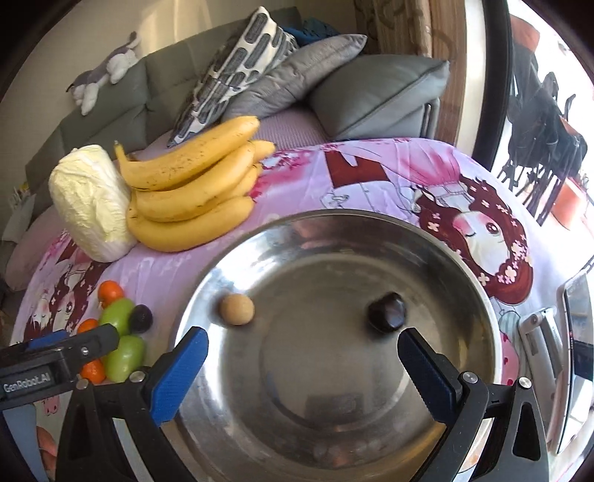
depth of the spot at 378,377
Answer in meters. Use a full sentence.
The spot at 378,377 has a depth from the camera of 0.141m.
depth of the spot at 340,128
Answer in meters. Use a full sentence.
The spot at 340,128 has a depth from the camera of 0.377m.
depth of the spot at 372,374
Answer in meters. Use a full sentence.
The spot at 372,374 has a depth from the camera of 0.143m.
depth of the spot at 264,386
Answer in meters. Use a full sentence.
The spot at 264,386 has a depth from the camera of 0.147m.
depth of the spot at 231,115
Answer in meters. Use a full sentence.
The spot at 231,115 has a depth from the camera of 0.443m.
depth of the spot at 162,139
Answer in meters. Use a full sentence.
The spot at 162,139 has a depth from the camera of 0.692m.
